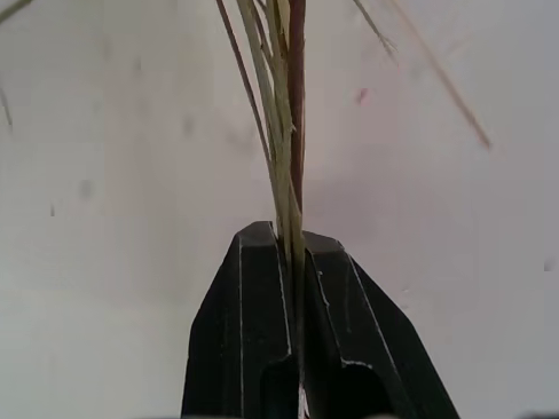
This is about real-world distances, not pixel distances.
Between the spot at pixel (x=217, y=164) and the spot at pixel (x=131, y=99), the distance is 0.035m.
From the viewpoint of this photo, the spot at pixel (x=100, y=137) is 0.141m away.
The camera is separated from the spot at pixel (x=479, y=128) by 0.138m.
